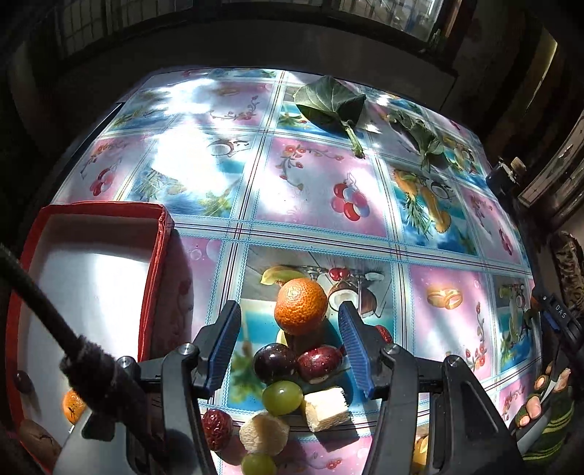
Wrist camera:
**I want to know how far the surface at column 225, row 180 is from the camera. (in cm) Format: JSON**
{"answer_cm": 20.4}

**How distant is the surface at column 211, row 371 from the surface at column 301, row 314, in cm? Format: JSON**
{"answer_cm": 6.5}

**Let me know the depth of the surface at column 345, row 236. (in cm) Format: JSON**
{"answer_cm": 18.9}

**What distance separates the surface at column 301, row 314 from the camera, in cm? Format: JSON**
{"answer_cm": 12.2}

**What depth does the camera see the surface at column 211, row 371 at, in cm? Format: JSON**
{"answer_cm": 6.8}

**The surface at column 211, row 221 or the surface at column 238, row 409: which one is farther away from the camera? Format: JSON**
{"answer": "surface at column 211, row 221"}

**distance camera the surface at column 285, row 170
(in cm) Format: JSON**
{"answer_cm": 21.8}

